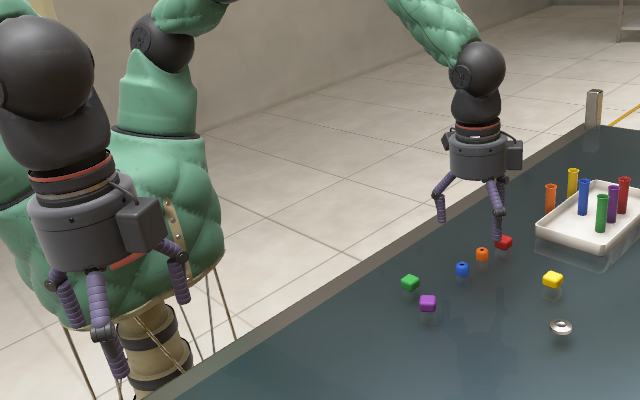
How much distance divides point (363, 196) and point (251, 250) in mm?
741

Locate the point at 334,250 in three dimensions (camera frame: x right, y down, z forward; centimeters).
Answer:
(6.9, 23.9, 266.3)

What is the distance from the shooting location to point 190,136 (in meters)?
1.09

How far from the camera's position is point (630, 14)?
6517mm

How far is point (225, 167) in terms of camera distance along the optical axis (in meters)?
3.84

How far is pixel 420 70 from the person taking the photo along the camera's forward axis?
5.50 meters

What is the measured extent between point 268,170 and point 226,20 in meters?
1.55

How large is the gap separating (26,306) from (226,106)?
2533 millimetres

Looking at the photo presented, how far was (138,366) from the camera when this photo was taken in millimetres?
1204

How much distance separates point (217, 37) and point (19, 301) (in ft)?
8.64

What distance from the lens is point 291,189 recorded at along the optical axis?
3.36 m

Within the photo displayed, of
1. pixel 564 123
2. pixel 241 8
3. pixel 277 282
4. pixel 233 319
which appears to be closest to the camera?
pixel 233 319

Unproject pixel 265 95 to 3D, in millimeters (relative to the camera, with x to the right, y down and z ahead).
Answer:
(-477, -915, 4935)

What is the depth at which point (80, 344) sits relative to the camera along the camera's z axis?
2271 millimetres

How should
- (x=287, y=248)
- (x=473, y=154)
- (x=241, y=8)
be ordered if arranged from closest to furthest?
(x=473, y=154) < (x=287, y=248) < (x=241, y=8)

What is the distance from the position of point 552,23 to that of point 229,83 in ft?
13.69

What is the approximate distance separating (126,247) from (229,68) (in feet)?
14.35

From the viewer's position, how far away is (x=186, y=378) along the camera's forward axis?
0.80 metres

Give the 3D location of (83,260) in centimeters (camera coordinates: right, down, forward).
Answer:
(-18.4, 4.7, 43.7)

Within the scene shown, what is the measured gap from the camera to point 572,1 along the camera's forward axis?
24.607 feet

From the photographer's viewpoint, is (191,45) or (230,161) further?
(230,161)

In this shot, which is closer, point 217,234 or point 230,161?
point 217,234

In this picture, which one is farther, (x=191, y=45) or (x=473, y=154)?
(x=191, y=45)
